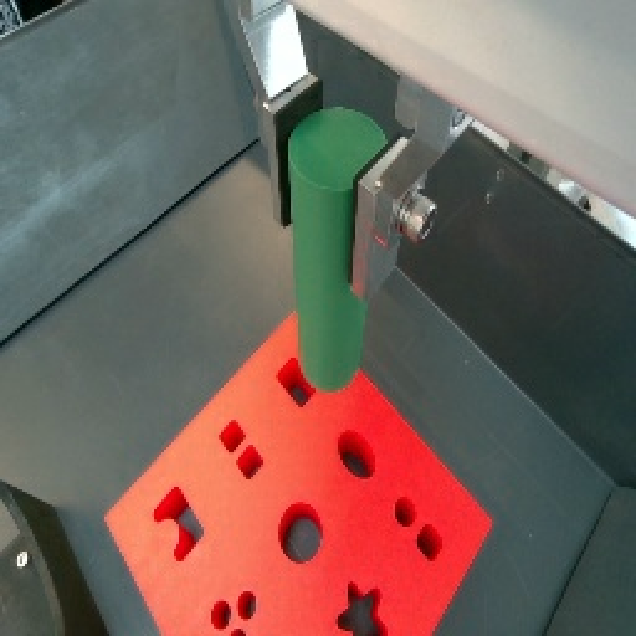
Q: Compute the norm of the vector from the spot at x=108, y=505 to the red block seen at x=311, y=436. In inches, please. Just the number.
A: 8.1
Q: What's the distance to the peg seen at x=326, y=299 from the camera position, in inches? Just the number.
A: 5.8
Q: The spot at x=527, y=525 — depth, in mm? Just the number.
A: 362
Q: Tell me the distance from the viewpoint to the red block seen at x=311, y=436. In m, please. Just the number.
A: 0.347
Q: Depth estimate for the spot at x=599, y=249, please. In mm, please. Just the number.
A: 283
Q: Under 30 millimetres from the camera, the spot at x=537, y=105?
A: no
